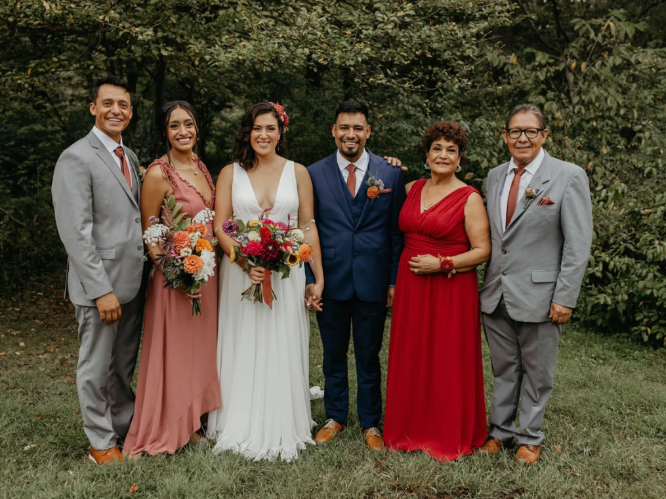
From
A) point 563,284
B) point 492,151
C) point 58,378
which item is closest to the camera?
point 563,284

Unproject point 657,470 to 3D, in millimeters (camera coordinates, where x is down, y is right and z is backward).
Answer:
(1456, 2134, -4055)

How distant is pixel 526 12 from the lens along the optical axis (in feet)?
31.3

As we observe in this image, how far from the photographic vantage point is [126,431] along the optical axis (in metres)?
4.44

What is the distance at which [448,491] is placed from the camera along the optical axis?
376 cm

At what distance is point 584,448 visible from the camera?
433 cm

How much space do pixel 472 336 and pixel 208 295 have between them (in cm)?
188

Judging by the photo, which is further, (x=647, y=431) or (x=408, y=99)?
(x=408, y=99)

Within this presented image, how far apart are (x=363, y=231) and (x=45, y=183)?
345 inches

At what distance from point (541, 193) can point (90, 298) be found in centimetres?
294

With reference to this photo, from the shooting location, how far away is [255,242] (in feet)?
12.8

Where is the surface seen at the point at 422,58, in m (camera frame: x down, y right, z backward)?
(-2.86, 1.33, -9.15)

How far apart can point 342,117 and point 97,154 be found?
169 cm

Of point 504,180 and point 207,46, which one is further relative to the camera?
point 207,46

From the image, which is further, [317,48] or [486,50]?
[486,50]

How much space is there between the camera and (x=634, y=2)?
44.2 feet

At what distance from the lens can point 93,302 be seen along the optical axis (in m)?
3.91

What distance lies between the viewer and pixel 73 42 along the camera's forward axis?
26.1 ft

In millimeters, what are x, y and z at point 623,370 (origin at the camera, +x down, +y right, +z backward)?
(1266, 3048, -6454)

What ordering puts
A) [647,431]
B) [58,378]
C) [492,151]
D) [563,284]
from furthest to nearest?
[492,151]
[58,378]
[647,431]
[563,284]

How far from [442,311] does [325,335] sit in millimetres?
979

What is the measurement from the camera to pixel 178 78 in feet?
28.8

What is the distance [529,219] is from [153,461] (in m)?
2.90
